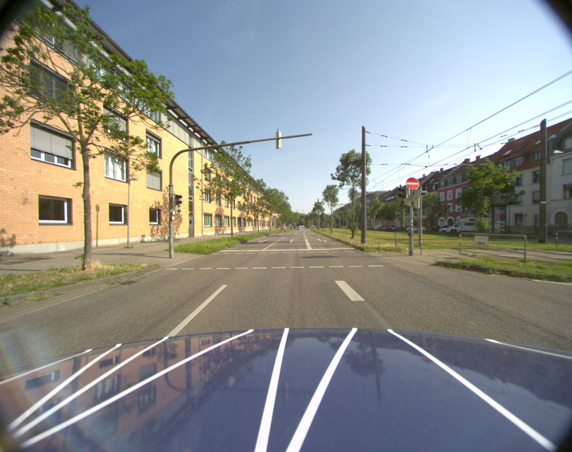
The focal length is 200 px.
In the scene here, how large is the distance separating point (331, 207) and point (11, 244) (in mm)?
30640

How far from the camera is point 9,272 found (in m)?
6.88

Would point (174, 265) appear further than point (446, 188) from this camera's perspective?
No

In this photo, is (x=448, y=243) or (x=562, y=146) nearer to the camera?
(x=448, y=243)

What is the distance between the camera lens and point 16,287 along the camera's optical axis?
518 cm

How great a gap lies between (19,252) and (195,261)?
27.0 ft

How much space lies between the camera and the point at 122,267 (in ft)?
26.5

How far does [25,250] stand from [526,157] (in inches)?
2323

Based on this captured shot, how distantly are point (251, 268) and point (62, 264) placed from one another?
7.96 metres

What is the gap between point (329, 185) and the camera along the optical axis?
106 feet

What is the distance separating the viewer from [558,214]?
96.3ft

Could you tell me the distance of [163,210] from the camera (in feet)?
64.4

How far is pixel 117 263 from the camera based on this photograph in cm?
793

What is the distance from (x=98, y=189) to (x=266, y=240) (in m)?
14.9

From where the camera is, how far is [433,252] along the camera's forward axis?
34.3ft

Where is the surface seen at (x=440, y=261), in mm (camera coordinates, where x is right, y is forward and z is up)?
(6258, 8219, -1351)

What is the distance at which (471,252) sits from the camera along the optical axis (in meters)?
10.3

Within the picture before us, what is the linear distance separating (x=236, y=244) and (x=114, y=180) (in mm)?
10063

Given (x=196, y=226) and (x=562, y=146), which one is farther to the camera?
(x=562, y=146)

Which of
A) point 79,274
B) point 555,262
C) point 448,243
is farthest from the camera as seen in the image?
point 448,243

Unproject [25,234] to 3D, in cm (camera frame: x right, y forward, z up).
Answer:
(-1279, 981, -31)

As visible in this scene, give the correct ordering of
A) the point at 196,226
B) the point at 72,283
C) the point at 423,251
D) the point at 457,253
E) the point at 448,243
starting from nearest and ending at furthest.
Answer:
the point at 72,283 → the point at 457,253 → the point at 423,251 → the point at 448,243 → the point at 196,226

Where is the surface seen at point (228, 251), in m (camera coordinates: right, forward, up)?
(-4.05, 13.86, -1.60)
